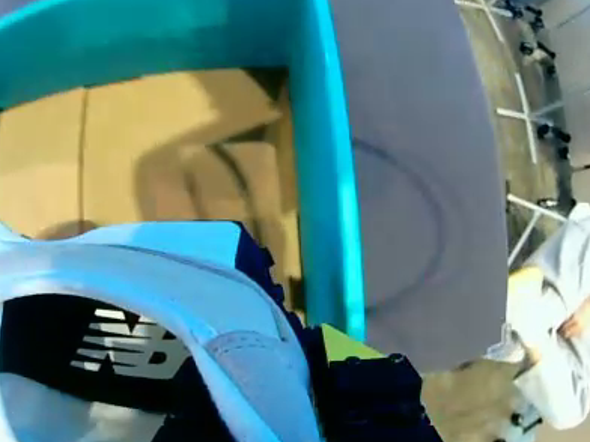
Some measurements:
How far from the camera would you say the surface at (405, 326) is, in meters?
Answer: 0.299m from the camera.
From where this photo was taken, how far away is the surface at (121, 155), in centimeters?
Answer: I'd estimate 26.5cm.
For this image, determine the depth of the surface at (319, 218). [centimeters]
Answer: The surface at (319, 218) sits about 19.4cm away.
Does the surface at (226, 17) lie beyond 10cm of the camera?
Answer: yes
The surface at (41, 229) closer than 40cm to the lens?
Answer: yes
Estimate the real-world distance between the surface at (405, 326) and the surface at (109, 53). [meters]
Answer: Close to 0.382m.
